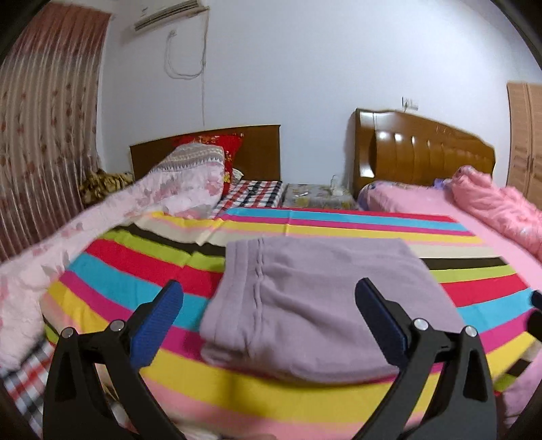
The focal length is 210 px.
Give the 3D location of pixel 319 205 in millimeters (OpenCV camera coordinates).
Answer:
(314, -107, 1283)

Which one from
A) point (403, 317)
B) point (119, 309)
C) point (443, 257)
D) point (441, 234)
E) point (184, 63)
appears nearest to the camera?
point (403, 317)

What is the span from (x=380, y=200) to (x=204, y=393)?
121.7 cm

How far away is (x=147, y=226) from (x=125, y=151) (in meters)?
1.84

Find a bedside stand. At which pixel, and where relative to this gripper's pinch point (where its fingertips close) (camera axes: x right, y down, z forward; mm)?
(315, 196), offset (308, -205, 1230)

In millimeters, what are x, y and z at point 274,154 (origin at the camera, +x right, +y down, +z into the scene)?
(39, -528, 1567)

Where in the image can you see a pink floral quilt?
[102,217]

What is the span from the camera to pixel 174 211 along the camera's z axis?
91.8cm

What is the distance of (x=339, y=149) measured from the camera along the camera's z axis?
1512mm

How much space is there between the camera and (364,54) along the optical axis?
44.89 inches

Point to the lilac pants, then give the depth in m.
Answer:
(315, 305), 0.194 m

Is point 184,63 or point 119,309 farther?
point 184,63

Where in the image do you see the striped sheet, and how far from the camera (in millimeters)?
(142,271), 324 millimeters

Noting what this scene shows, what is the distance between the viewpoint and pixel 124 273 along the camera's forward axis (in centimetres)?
31.1

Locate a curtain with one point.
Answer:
(44, 118)

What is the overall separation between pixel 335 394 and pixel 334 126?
164.6 cm

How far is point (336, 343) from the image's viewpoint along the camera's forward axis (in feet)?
0.52

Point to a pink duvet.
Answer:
(501, 206)

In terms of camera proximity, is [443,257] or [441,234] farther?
[441,234]

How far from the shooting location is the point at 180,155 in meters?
1.32

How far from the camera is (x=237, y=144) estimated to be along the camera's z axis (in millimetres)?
1497

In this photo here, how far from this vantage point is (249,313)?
18.6cm

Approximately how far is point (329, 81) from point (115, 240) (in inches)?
65.69
